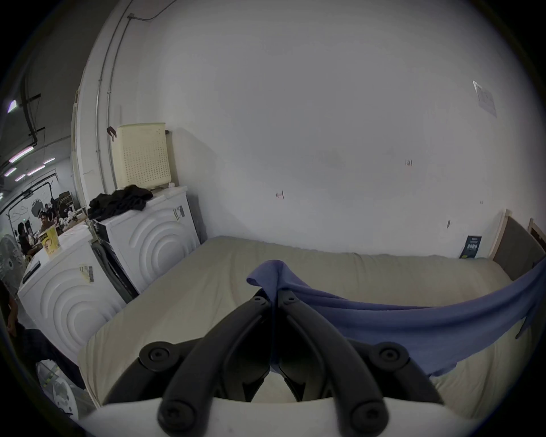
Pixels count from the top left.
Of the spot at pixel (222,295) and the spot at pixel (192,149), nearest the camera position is the spot at pixel (222,295).
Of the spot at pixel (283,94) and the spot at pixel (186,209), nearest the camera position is the spot at pixel (283,94).
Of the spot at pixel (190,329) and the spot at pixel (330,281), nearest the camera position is the spot at pixel (190,329).
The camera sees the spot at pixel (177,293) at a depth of 55.5 cm.
